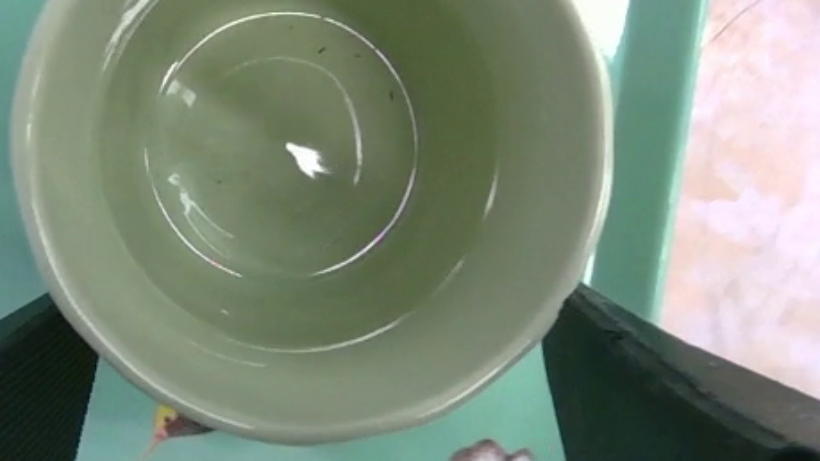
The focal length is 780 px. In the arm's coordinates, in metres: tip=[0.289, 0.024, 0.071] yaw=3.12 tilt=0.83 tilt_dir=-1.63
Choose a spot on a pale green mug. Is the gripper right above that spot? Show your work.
Pale green mug: at (315, 99)
Going straight down, the gripper lands at: (319, 298)
Error right in the picture ≈ -0.001 m
Error up in the picture ≈ 0.039 m
Picture right, in the arm's axes = (cos(yaw), sin(yaw)) = (cos(3.12), sin(3.12)) = (-1.000, 0.022)
Picture up, in the arm's axes = (-sin(yaw), cos(yaw)) = (-0.022, -1.000)
Move = error right × picture right + error up × picture up = -0.001 × (-1.000, 0.022) + 0.039 × (-0.022, -1.000) = (0.000, -0.039) m
Target = tip + move = (0.289, 0.024) + (0.000, -0.039) = (0.289, -0.015) m
Length of the move = √(0.000² + (-0.039)²) = 0.039 m
Lined up (within 0.02 m)? 0.039 ≥ 0.02, so no
